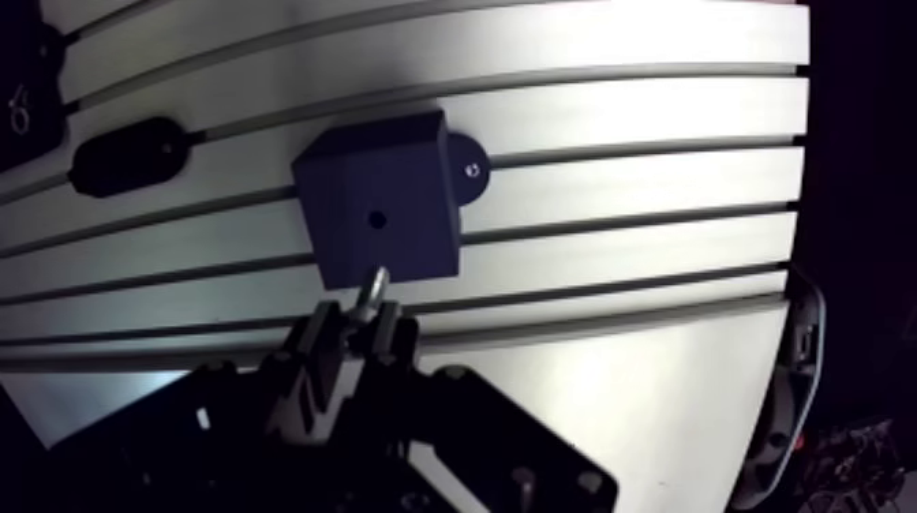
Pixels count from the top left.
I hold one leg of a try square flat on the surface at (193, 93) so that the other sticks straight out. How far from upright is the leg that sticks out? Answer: 0 deg
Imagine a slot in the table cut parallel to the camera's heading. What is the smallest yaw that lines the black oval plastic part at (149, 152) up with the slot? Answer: 81 deg
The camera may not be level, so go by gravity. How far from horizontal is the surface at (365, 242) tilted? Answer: 1 deg
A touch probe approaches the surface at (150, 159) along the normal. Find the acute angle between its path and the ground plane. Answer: 82 deg
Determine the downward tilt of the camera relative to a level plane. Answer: 62 deg
